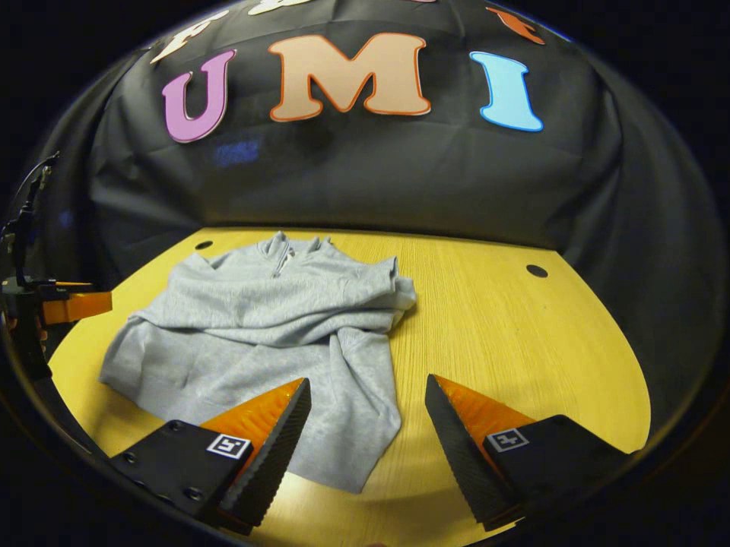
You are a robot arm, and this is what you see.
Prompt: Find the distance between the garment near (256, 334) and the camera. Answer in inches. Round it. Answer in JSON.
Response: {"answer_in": 11}

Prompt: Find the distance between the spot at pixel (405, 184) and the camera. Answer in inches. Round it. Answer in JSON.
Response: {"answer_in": 21}

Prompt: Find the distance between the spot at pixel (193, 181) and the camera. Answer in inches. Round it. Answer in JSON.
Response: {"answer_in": 22}

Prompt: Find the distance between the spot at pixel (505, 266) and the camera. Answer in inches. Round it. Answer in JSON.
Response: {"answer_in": 19}

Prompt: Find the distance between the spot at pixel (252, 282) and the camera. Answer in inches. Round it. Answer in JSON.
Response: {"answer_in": 12}

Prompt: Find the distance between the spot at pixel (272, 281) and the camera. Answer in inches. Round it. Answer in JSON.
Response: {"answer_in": 13}

